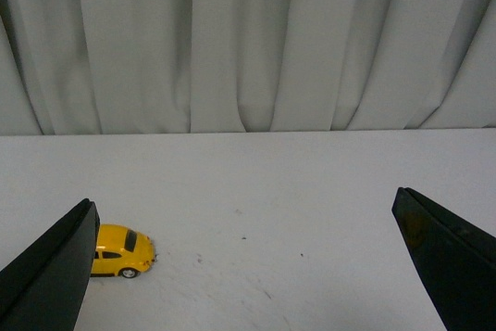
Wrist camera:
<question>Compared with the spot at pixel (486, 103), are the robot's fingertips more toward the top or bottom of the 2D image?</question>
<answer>Bottom.</answer>
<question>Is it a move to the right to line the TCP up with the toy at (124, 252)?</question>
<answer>No.</answer>
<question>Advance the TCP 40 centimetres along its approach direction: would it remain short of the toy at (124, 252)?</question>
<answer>No.</answer>
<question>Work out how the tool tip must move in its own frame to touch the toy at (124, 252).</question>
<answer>Left by 7.9 centimetres, down by 20.8 centimetres and forward by 15.6 centimetres.</answer>
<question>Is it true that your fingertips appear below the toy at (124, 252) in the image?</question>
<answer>No.</answer>
